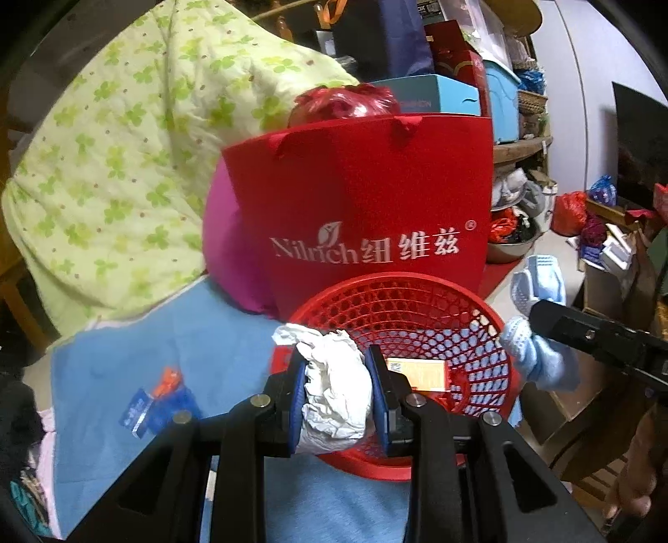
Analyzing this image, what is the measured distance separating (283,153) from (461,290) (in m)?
0.246

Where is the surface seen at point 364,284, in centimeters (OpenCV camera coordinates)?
(3.8, -0.1, 31.0)

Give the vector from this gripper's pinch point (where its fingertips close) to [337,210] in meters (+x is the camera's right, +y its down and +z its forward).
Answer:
(0.005, -0.115, 0.136)

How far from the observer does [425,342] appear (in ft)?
1.078

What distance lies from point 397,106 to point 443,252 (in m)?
0.316

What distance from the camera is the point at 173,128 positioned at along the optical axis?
2.112ft

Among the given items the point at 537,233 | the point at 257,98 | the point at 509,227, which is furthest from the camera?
the point at 537,233

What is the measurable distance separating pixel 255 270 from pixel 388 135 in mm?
340

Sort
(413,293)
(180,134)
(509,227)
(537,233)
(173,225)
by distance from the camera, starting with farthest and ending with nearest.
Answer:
(537,233), (509,227), (173,225), (180,134), (413,293)

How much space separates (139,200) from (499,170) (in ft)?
4.853

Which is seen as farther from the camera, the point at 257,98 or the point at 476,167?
the point at 257,98

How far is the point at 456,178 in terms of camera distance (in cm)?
23.2

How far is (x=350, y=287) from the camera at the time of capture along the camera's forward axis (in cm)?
30.7

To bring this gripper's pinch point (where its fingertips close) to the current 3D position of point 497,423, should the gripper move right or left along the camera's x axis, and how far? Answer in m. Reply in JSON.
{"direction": "right", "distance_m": 0.051}

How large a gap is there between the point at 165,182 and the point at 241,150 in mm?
749

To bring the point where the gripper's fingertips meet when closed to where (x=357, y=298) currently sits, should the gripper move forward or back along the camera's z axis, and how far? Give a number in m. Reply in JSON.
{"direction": "forward", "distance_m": 0.186}

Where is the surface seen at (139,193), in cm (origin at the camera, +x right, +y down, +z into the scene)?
(-72.5, -34.6, 71.0)

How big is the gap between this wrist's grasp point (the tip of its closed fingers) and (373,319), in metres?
0.212

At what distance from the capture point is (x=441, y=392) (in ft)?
0.853

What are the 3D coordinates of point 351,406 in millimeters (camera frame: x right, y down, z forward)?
(7, 44, 85)

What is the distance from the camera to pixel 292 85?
448 millimetres

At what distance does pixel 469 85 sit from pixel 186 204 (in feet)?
3.255

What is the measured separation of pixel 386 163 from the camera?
0.225 meters

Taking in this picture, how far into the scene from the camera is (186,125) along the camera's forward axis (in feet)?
1.865

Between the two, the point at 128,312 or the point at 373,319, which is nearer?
the point at 373,319

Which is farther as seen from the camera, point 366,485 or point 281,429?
point 366,485

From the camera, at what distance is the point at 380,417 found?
76 millimetres
